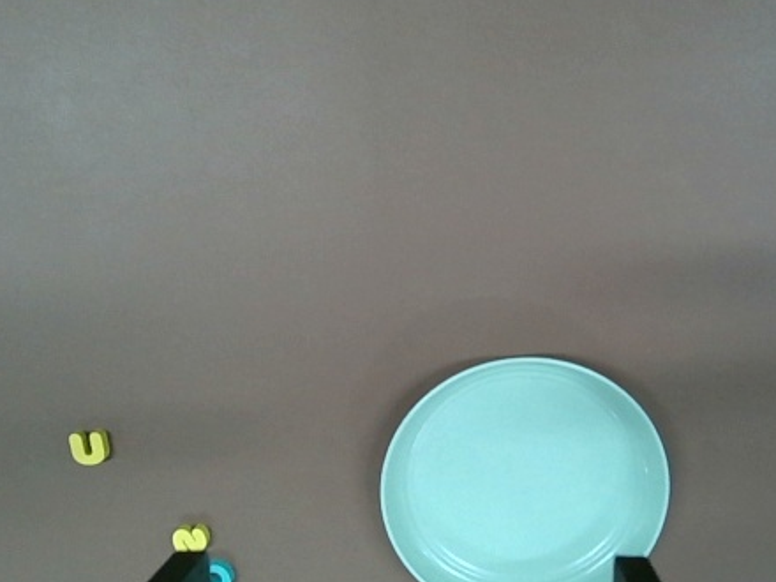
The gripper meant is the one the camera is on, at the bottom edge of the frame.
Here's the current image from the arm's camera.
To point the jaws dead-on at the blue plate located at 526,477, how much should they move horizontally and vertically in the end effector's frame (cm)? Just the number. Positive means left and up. [-5.9, -8.8]
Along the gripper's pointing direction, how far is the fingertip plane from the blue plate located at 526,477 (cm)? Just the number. 31.5
